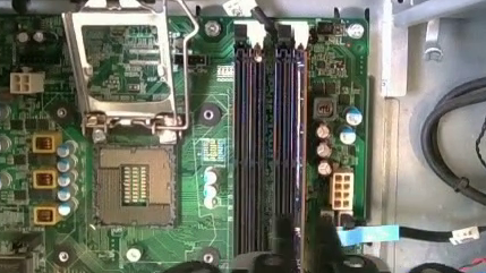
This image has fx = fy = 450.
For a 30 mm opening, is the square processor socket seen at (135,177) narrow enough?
no
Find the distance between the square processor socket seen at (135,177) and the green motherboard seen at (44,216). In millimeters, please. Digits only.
49
